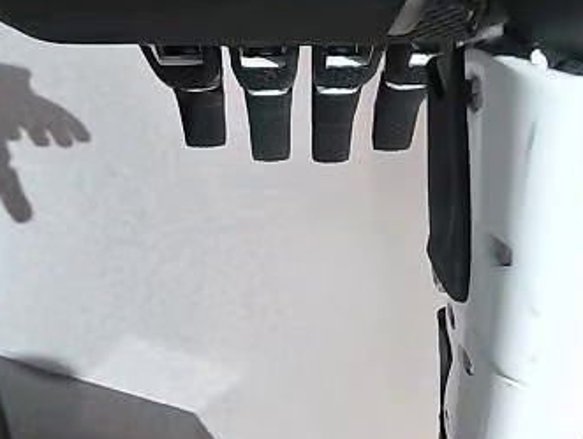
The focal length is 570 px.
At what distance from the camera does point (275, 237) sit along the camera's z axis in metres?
0.822

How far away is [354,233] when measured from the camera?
2.992 feet

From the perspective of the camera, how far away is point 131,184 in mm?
688

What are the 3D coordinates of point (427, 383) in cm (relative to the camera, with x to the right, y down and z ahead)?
(24.5, 29.7, 102.8)

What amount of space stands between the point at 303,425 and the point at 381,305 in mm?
230

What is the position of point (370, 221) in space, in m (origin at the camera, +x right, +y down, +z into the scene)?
(0.131, 0.003, 0.933)

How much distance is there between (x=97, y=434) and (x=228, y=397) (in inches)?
10.20

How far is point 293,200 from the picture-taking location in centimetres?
83.5

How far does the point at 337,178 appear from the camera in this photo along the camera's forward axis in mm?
885

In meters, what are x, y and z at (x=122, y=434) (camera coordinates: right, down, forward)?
(-0.171, 0.217, 0.584)

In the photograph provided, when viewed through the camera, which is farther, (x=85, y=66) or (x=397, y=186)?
(x=397, y=186)

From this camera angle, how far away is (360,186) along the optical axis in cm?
91.6

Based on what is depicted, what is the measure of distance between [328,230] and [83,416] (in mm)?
438

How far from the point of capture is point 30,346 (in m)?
0.633

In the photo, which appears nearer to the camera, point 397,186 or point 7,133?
point 7,133

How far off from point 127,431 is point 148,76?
40.6 centimetres

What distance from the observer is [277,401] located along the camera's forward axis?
33.08 inches

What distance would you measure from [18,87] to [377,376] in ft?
2.267

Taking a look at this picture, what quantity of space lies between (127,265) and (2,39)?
284 millimetres

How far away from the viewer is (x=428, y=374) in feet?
3.380

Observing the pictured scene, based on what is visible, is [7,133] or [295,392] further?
[295,392]
